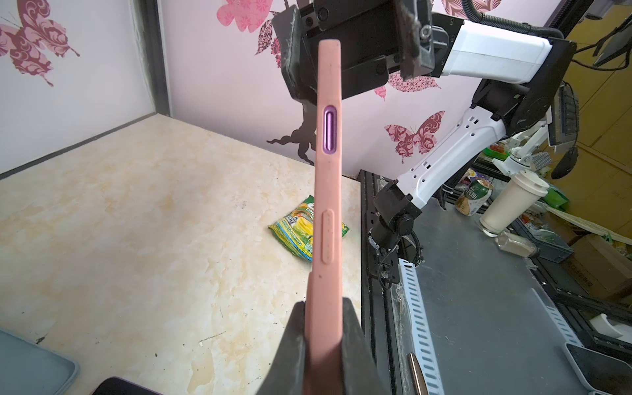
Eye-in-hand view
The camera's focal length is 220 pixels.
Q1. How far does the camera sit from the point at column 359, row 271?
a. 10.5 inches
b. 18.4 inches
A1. b

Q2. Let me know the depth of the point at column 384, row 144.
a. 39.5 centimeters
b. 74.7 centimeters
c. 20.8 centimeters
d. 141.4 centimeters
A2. b

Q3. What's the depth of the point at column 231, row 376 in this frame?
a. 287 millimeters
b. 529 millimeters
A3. a

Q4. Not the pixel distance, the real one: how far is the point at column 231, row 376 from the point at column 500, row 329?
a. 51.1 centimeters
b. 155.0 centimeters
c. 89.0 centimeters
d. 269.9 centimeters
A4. a

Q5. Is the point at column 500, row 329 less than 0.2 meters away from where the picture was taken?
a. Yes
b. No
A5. b

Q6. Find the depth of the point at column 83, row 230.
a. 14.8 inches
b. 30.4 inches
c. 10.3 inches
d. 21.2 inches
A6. a

